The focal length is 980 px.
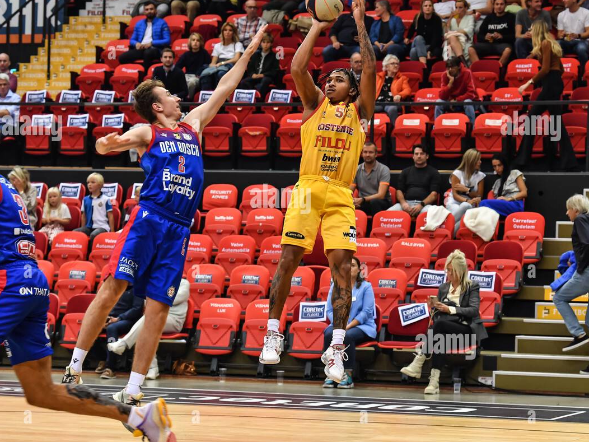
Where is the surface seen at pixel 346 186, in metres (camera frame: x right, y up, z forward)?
(0.43, 0.28, 8.14)

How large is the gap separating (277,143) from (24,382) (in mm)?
10163

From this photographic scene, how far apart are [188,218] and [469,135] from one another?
868cm

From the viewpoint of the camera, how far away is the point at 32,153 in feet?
55.5

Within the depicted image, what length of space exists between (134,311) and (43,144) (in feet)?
16.6

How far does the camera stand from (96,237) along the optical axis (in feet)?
46.7

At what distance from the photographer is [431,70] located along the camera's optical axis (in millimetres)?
16671

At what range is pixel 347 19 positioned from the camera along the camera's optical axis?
17186 millimetres

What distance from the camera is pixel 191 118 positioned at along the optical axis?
7.21 meters

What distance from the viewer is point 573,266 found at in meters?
12.0

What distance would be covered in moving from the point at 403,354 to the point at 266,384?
1727 mm

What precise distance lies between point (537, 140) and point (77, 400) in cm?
1003

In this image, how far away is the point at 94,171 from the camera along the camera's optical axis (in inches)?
627

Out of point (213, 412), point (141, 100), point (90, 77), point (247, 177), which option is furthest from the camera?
point (90, 77)

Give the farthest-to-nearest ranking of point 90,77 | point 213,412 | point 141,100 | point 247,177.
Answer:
point 90,77, point 247,177, point 213,412, point 141,100

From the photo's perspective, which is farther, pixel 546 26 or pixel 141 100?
pixel 546 26

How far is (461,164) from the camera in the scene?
1376 centimetres

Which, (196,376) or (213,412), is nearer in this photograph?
(213,412)

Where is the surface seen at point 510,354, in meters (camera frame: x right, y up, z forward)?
(2.61, -1.61, 11.88)

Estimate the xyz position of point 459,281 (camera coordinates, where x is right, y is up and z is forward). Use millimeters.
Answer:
(1964, -718, 11706)

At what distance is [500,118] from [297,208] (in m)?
7.17

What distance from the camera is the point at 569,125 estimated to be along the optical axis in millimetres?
14408

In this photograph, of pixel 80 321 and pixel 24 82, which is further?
pixel 24 82
